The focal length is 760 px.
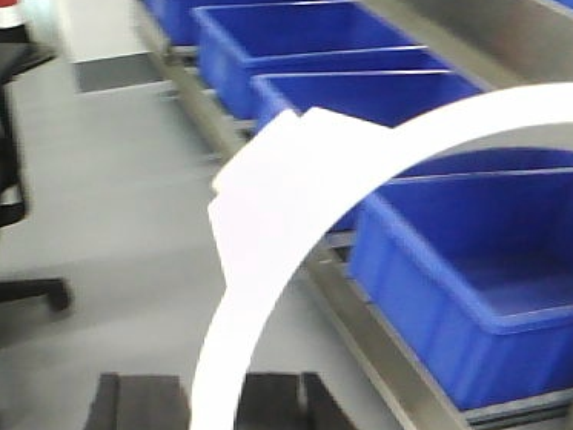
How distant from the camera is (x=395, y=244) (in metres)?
1.123

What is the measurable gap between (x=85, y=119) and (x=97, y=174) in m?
0.399

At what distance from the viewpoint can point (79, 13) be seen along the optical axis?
2613mm

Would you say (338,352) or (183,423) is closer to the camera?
(183,423)

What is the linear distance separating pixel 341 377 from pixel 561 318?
2.190 ft

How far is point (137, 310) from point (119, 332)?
7.7cm

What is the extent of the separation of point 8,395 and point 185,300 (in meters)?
0.448

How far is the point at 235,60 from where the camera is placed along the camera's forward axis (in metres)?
1.714

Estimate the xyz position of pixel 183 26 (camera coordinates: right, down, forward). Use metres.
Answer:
(-0.288, -0.528, 2.119)

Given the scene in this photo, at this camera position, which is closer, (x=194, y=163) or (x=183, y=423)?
(x=183, y=423)

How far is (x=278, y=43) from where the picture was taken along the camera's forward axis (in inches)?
80.99

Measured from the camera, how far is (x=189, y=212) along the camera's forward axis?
6.763ft

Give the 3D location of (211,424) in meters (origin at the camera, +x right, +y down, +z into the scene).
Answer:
(-0.010, 0.027, 0.096)

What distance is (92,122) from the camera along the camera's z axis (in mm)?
2525

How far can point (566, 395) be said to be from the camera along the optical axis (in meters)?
1.067

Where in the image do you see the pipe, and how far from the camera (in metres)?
(455, 128), 0.104 metres

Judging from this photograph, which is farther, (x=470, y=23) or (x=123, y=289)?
(x=123, y=289)

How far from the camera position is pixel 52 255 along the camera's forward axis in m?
1.895
